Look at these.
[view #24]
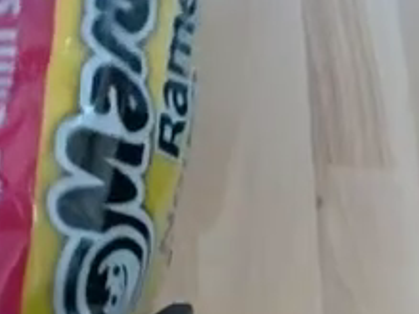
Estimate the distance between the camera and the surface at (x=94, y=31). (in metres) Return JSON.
{"estimate_m": 0.097}
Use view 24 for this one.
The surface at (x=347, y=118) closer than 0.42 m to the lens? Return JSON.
{"estimate": true}
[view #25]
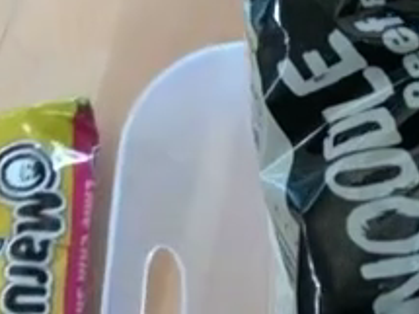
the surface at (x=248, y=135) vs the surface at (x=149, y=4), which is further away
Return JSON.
{"estimate": "surface at (x=149, y=4)"}
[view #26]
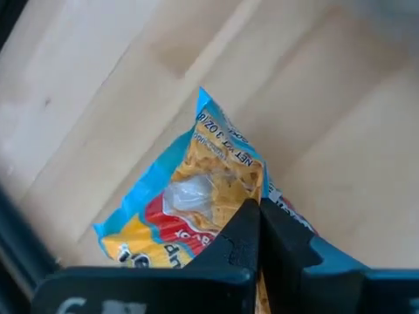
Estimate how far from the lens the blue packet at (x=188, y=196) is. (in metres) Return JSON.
{"estimate_m": 0.129}
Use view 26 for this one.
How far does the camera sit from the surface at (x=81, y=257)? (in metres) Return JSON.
{"estimate_m": 0.230}
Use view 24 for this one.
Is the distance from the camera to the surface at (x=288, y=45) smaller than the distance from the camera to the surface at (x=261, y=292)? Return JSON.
{"estimate": false}
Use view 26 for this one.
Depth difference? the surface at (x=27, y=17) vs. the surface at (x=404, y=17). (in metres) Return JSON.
{"estimate_m": 0.095}
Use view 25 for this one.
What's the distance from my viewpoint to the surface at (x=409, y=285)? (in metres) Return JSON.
{"estimate_m": 0.058}
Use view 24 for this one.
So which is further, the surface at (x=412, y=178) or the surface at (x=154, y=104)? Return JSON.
{"estimate": "surface at (x=412, y=178)"}
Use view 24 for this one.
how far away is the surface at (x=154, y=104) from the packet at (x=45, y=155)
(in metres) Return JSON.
{"estimate_m": 0.019}
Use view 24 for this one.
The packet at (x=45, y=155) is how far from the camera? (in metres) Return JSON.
{"estimate_m": 0.090}
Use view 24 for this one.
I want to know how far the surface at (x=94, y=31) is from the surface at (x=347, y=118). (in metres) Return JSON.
{"estimate_m": 0.181}
